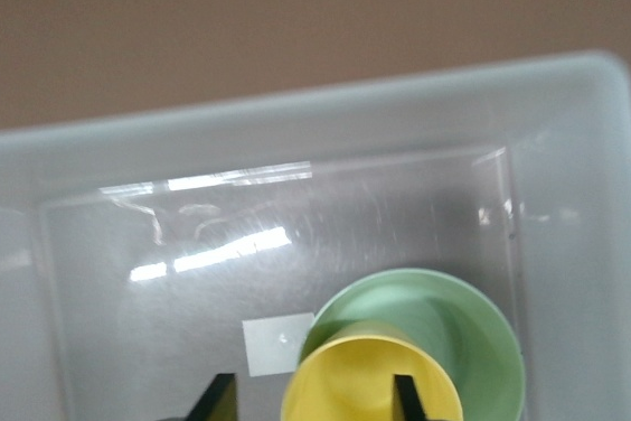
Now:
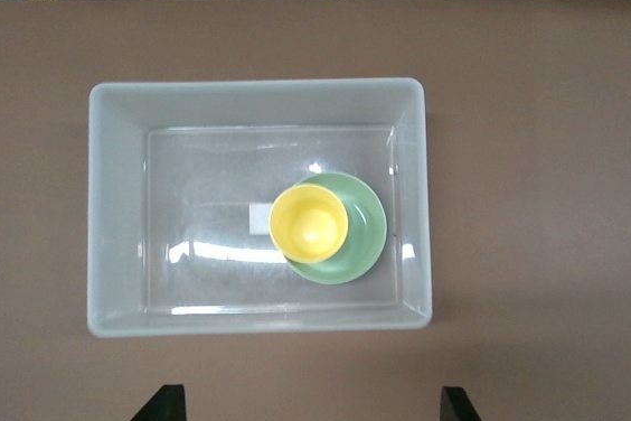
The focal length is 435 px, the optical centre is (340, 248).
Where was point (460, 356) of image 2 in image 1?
out of view
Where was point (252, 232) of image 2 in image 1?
[254, 372]
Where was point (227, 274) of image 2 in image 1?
out of view
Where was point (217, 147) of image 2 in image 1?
[170, 220]
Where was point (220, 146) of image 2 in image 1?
[176, 217]
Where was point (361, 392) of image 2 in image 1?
out of view
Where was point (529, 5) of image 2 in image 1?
out of view
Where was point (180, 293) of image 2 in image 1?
out of view
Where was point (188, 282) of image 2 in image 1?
out of view
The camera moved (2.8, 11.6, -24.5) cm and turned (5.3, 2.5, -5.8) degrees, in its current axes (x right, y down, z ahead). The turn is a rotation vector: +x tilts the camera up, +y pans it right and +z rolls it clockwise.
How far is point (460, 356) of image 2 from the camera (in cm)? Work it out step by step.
In image 1: out of view, so can't triangulate
Depth: about 50.6 cm
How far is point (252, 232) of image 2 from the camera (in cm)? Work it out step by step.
In image 1: (254, 372)
Lens distortion: small
Without the rotation = (254, 372) rotated by (-5.3, -2.5, 5.8) degrees = (216, 407)
Parallax in y = 407 - 232 = 175 px
Pixels from centre = 407 - 248 = 159 px
Depth = (focal length * move down - pixels from centre * move ahead) / parallax = (435 * 11.6 - 159 * (-24.5)) / 175 = (5046 - (-3895.5)) / 175 = 8941.5 / 175 = 51.1 cm
